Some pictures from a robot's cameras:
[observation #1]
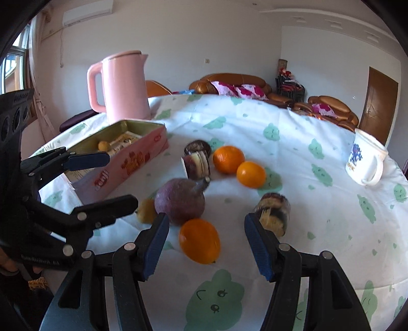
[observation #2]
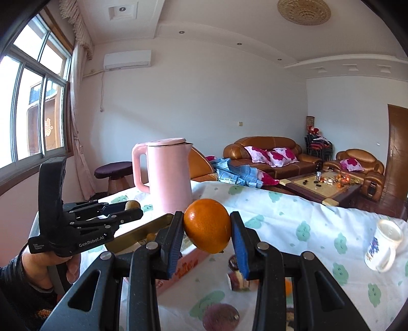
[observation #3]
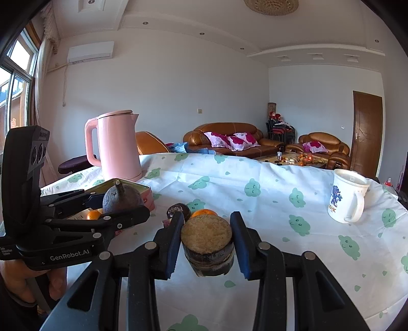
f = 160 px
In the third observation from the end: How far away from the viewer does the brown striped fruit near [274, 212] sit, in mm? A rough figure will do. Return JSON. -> {"answer_mm": 131}
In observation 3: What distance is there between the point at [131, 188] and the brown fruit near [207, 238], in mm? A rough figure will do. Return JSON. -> {"answer_mm": 105}
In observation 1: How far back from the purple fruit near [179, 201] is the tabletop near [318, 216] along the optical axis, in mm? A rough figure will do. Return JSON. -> {"answer_mm": 27}
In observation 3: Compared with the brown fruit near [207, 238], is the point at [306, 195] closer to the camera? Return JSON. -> {"answer": false}
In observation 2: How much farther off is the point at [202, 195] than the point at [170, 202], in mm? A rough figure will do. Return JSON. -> {"answer_mm": 91}
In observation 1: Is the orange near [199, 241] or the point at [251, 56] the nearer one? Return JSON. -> {"answer": "orange near [199, 241]"}
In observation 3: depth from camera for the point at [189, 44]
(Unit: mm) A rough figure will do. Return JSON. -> {"answer_mm": 2328}
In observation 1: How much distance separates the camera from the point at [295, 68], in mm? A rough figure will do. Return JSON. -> {"answer_mm": 2992}
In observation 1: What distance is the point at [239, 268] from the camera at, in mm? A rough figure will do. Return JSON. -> {"answer_mm": 122}
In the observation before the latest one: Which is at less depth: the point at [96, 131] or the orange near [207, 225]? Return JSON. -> {"answer": "orange near [207, 225]"}
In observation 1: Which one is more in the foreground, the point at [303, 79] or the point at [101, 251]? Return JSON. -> {"answer": "point at [101, 251]"}
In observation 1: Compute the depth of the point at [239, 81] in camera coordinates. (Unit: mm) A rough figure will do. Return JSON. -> {"answer_mm": 2649}
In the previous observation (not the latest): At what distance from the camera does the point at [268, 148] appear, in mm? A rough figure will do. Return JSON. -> {"answer_mm": 2892}
